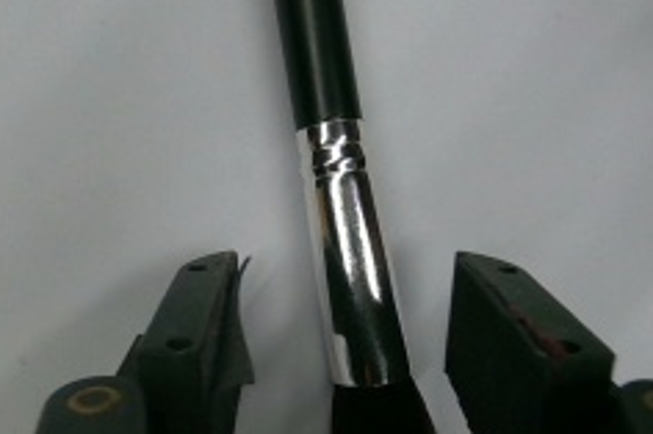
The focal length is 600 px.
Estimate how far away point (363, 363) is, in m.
0.103
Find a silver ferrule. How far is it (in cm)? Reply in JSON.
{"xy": [358, 308], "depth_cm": 10.3}
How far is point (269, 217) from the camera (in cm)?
11.3
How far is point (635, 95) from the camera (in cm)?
12.0
